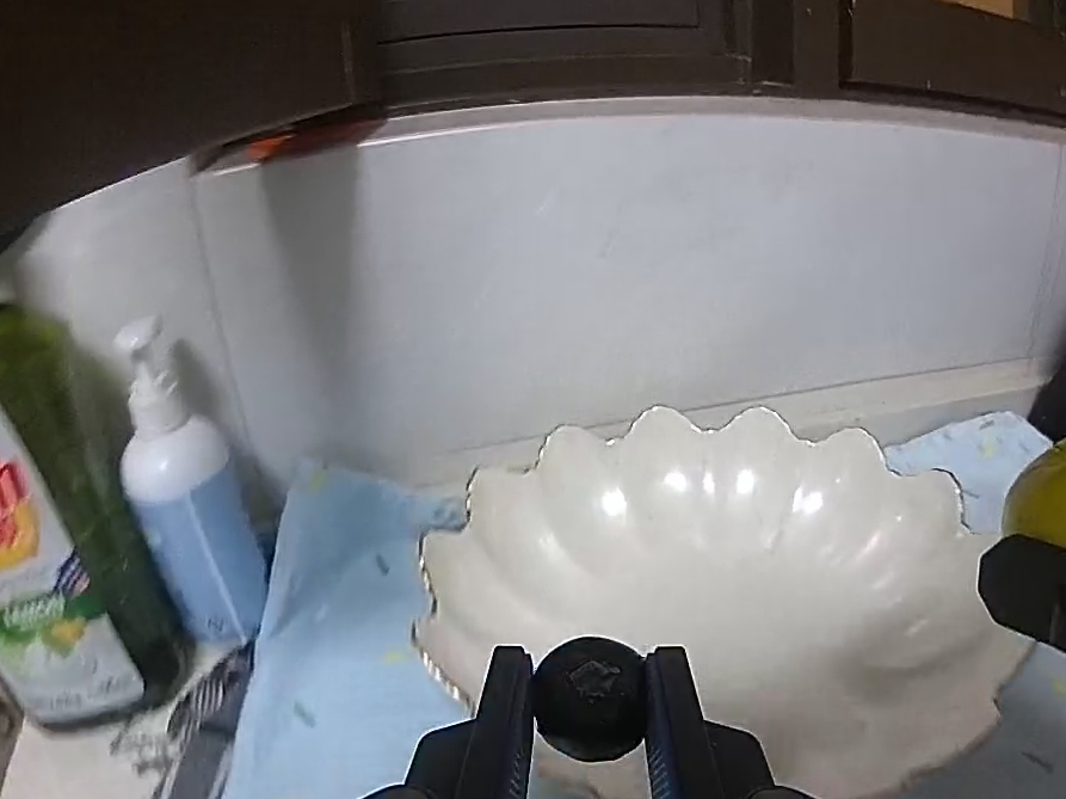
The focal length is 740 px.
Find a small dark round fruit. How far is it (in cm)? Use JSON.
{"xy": [591, 700], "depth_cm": 11.6}
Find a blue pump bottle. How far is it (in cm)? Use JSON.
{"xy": [185, 495], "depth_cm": 31.5}
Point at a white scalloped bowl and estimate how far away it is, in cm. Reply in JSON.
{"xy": [716, 542], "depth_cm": 42.1}
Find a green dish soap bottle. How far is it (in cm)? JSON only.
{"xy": [12, 518], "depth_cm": 25.0}
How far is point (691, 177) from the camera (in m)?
0.384
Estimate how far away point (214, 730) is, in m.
0.310
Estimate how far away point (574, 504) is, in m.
0.415
